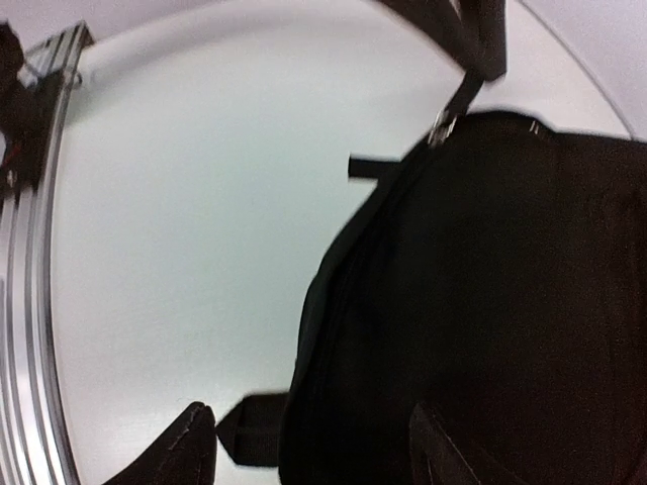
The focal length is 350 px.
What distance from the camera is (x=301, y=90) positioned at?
335mm

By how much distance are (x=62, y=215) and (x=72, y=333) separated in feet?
0.405

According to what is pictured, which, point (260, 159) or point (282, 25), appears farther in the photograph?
point (282, 25)

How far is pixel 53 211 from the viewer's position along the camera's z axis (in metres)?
0.292

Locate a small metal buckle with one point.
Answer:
[440, 125]

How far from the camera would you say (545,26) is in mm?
404

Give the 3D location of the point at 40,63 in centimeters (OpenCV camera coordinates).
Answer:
(-42.2, -27.6, 36.7)

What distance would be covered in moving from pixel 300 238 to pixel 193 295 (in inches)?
3.80

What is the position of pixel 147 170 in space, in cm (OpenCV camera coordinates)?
(-16.3, -7.1, 30.4)

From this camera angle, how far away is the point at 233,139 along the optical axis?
0.313 meters

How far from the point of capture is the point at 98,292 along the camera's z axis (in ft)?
0.859

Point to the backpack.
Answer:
[485,304]

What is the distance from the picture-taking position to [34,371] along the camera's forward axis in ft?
0.742

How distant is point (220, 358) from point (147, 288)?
86 mm

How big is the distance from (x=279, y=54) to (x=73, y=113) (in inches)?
10.50

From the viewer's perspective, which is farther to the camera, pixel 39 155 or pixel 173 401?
pixel 39 155

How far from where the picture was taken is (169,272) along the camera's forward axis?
268 millimetres

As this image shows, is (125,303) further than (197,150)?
No

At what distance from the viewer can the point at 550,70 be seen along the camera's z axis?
35.9cm
